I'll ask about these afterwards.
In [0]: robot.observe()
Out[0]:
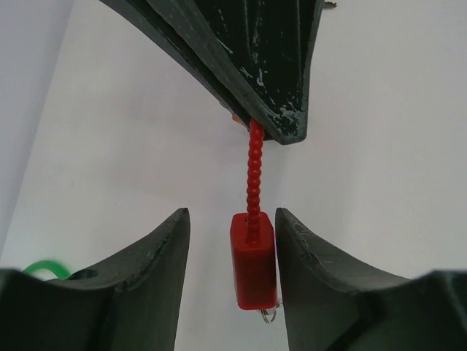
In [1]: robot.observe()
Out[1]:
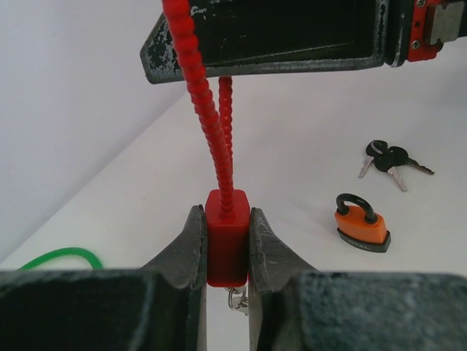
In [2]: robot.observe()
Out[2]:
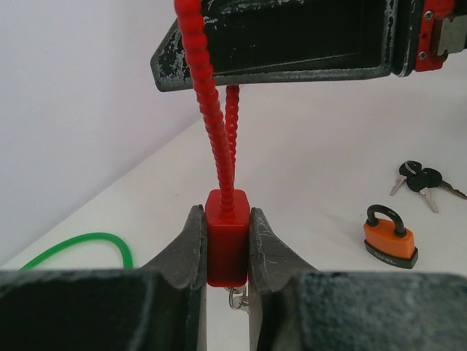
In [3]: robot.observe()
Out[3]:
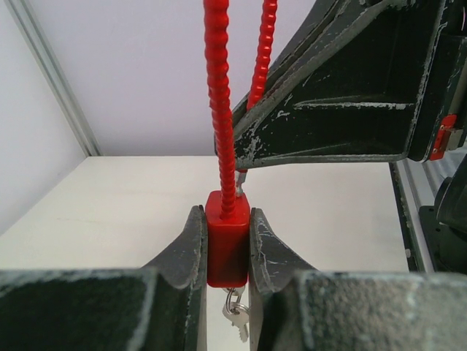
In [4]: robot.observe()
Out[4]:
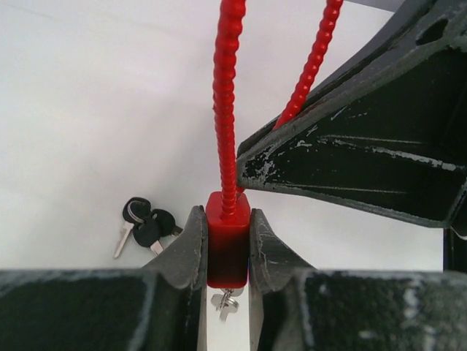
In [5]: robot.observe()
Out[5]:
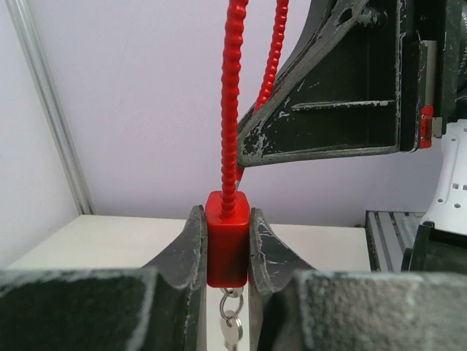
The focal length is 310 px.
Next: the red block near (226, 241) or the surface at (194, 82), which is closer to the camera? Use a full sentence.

The nearer to the camera, of the red block near (226, 241) and the surface at (194, 82), is the red block near (226, 241).

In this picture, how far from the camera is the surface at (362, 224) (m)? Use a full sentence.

The z-distance from the camera to the surface at (362, 224) is 0.688 m.

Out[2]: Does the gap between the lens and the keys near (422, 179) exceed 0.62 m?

No

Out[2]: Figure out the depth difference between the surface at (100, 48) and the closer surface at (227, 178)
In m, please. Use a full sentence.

Measured from the camera, the surface at (100, 48) sits behind the surface at (227, 178) by 0.448 m.

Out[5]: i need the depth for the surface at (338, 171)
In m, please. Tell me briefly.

The surface at (338, 171) sits 0.659 m from the camera.

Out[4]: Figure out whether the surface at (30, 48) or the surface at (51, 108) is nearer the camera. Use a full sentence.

Comparing the surface at (51, 108) and the surface at (30, 48), the smaller distance from the camera belongs to the surface at (51, 108).

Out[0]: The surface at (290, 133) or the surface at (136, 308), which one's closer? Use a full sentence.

Of the surface at (136, 308) and the surface at (290, 133), the lower depth value goes to the surface at (136, 308).

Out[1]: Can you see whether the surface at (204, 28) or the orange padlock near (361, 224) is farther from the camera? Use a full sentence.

Between the surface at (204, 28) and the orange padlock near (361, 224), the one lying at greater depth is the orange padlock near (361, 224).

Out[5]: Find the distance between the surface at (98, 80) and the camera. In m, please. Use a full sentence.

Measured from the camera, the surface at (98, 80) is 0.719 m away.

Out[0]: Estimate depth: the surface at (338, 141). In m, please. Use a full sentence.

The distance from the camera to the surface at (338, 141) comes out to 0.231 m.

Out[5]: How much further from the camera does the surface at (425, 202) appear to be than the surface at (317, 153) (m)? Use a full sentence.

Relative to the camera, the surface at (425, 202) is deeper than the surface at (317, 153) by 0.493 m.

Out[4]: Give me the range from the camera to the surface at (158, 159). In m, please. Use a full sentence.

In camera coordinates, the surface at (158, 159) has a depth of 0.313 m.

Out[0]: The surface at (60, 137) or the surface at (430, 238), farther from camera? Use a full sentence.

Depth comparison of the surface at (60, 137) and the surface at (430, 238): the farther is the surface at (60, 137).

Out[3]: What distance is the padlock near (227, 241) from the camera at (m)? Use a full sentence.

The padlock near (227, 241) has a depth from the camera of 0.117 m.

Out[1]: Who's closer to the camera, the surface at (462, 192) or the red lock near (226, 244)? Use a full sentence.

When the surface at (462, 192) and the red lock near (226, 244) are compared by distance to the camera, the closer is the red lock near (226, 244).

